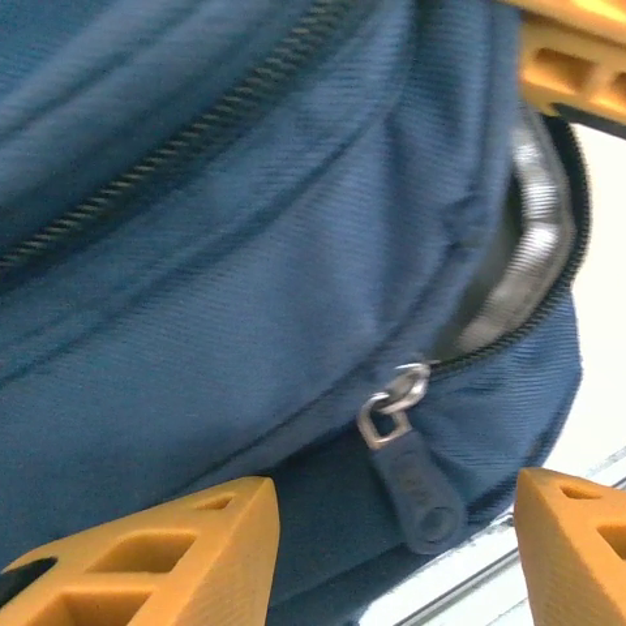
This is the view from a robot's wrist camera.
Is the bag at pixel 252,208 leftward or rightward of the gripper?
left
